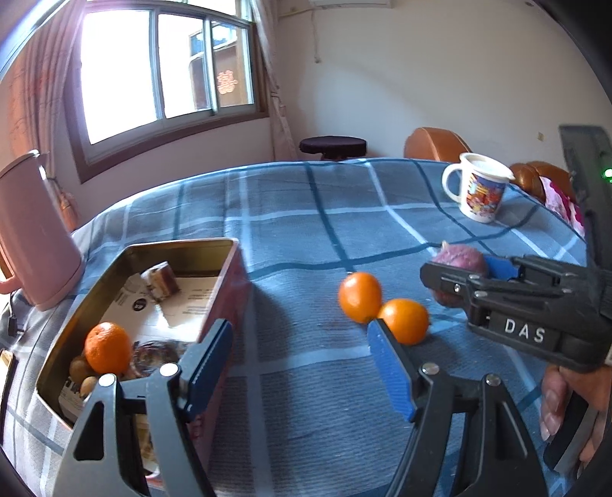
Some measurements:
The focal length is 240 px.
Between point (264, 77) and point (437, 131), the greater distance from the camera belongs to point (264, 77).
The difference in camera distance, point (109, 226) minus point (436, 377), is 23.7 cm.
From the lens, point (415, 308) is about 14.9 cm away.
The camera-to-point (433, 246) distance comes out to 24.8 cm.
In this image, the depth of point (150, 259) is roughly 22.4 cm.
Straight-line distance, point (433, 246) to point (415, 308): 13.7 cm.
